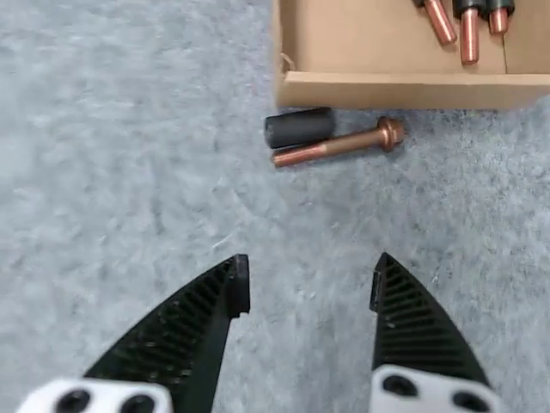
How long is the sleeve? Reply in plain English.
My estimate is 4.1 cm.

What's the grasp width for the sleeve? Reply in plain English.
Just about 1.9 cm.

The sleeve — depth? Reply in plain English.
Its depth is about 21.9 cm.

